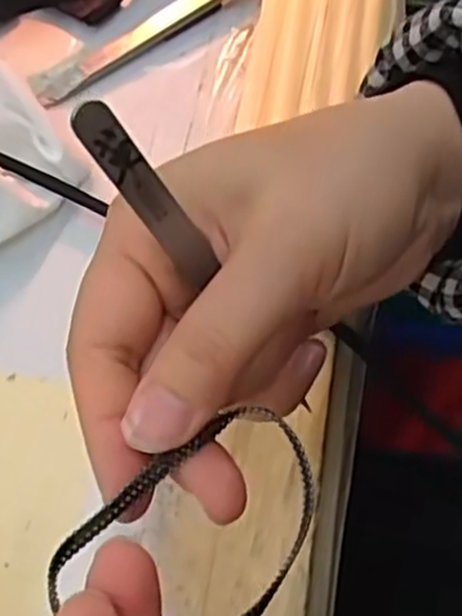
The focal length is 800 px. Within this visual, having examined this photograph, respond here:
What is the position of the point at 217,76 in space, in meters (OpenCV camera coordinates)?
(-0.006, -0.102, 0.364)

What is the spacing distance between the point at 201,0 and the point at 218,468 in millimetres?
257

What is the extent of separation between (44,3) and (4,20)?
0.065 feet

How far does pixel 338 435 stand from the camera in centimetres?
28.6

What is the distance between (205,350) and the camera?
0.186 m

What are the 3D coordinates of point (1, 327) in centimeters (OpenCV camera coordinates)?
(-8.9, 0.8, 31.4)

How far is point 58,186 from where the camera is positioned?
32.5 cm

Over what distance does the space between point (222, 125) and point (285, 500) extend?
0.168m

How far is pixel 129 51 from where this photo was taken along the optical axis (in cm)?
36.5

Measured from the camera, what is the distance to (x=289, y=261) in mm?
188

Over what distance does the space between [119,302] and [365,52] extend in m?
0.213

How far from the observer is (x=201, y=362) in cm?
18.6

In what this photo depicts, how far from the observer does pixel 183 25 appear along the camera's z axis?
1.230ft

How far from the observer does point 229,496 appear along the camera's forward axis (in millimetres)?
190

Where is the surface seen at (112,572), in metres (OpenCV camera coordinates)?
(-0.024, 0.054, 0.159)

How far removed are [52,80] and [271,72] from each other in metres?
0.096

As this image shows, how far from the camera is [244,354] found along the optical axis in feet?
0.615

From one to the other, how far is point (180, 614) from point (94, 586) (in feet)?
0.342
